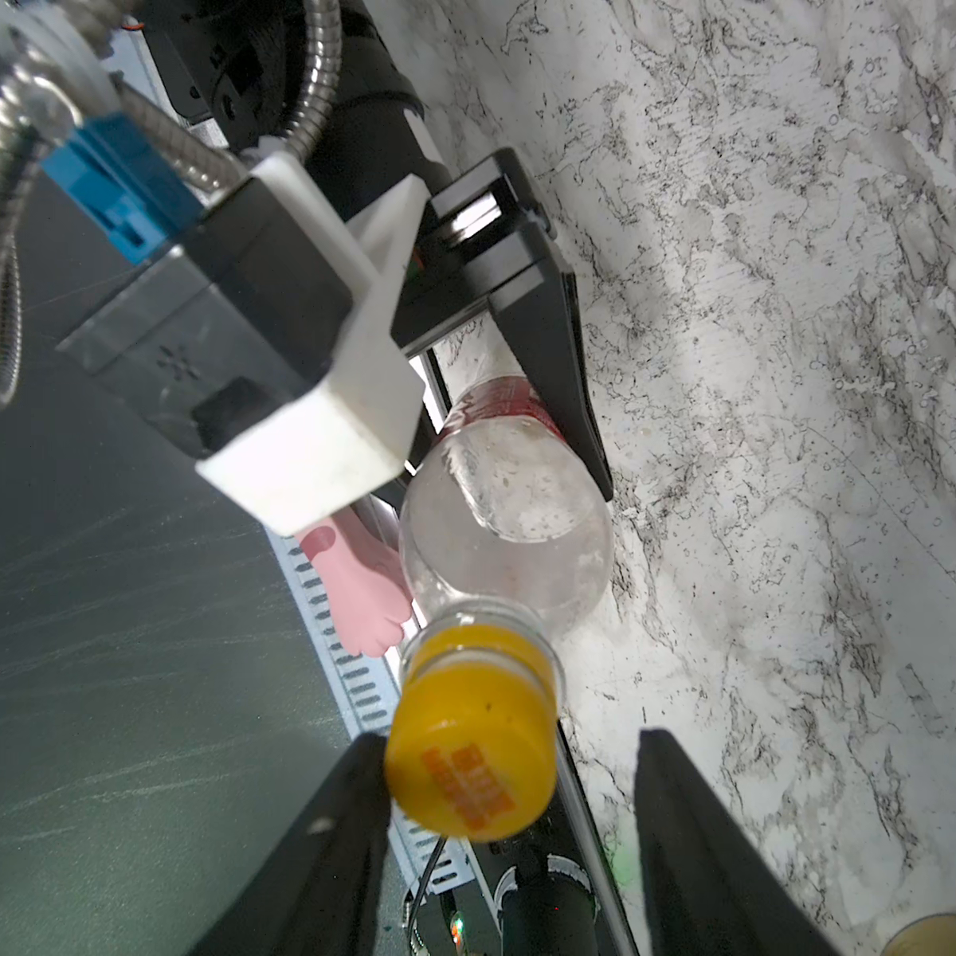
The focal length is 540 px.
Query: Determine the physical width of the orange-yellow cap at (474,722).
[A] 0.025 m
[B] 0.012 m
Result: A
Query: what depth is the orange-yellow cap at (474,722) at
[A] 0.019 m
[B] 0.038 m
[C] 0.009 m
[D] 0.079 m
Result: D
